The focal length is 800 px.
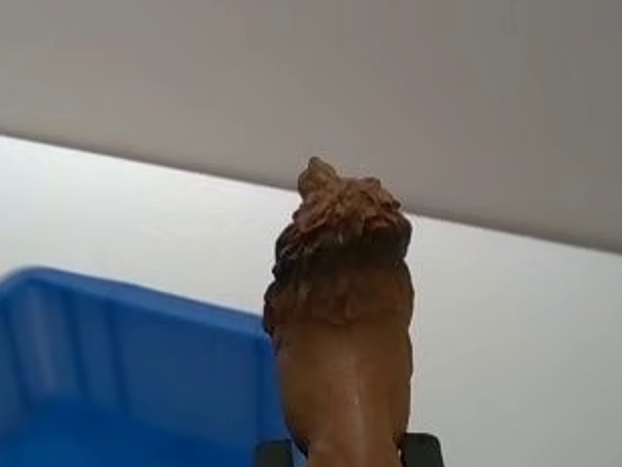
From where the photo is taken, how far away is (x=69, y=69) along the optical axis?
2.100ft

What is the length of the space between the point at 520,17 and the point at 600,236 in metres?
0.158

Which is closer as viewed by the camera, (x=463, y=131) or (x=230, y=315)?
(x=230, y=315)

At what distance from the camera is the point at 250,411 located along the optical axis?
348 millimetres

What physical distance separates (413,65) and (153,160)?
0.769 feet

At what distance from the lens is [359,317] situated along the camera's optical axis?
167 mm

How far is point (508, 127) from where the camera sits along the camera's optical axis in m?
0.527

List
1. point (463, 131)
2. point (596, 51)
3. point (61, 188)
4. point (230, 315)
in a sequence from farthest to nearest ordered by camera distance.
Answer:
point (61, 188) → point (463, 131) → point (596, 51) → point (230, 315)

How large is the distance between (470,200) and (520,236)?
0.044 metres

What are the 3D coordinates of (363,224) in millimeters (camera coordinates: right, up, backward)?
(11, 2, -168)

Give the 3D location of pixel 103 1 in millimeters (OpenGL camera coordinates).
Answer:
(-155, 174, -600)

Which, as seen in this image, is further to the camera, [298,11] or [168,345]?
[298,11]

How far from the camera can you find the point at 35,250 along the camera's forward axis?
526 mm

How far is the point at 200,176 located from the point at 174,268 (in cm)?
13.3

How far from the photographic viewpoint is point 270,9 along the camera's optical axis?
55.3 centimetres

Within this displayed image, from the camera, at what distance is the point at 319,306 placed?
168mm

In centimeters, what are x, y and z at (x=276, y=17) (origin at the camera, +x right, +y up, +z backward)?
(-2.3, 14.9, -55.4)

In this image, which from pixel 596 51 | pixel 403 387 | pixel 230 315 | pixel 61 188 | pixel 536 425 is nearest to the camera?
pixel 403 387

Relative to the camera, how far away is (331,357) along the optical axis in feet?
0.540

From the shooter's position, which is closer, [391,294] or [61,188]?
[391,294]

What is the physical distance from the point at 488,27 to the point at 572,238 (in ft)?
0.511

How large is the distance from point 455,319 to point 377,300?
30.4 centimetres

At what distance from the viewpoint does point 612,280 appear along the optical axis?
49.8 cm
